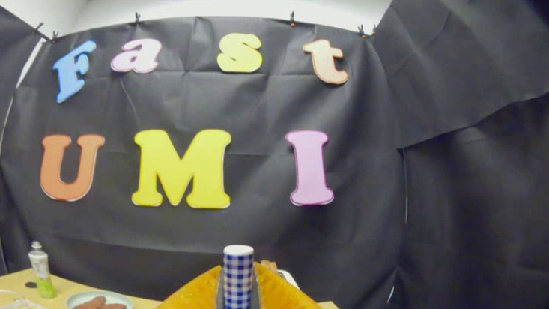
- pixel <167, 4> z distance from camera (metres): 1.04
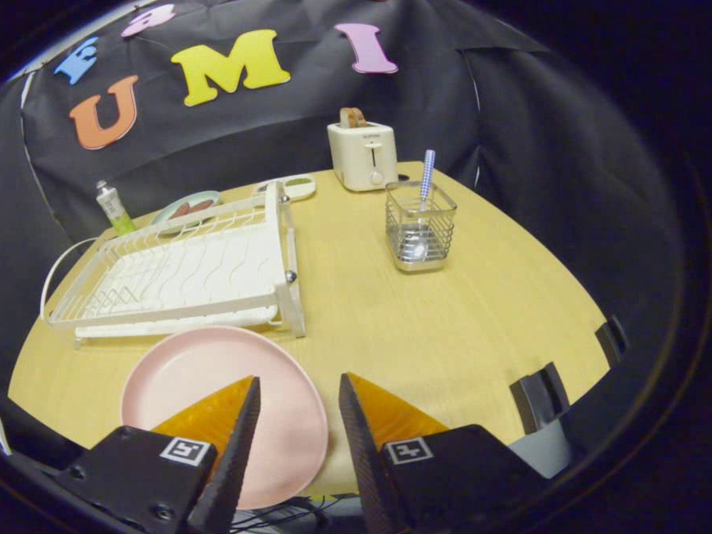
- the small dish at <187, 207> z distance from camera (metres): 0.59
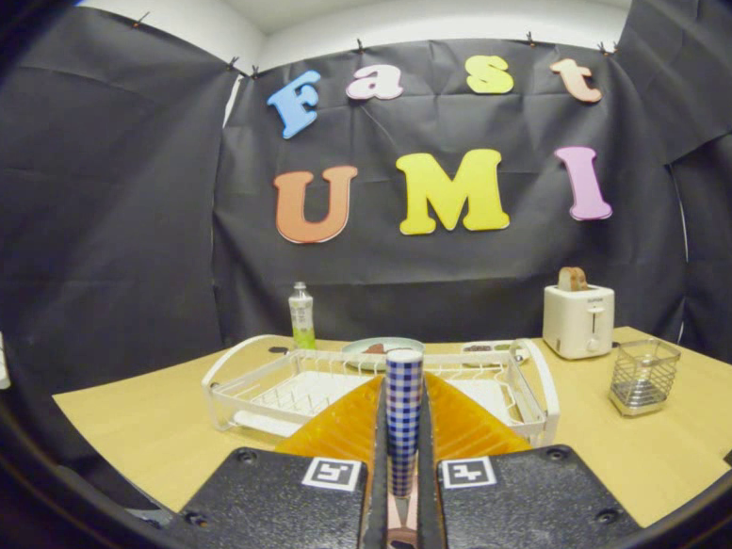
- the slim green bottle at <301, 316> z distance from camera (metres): 0.73
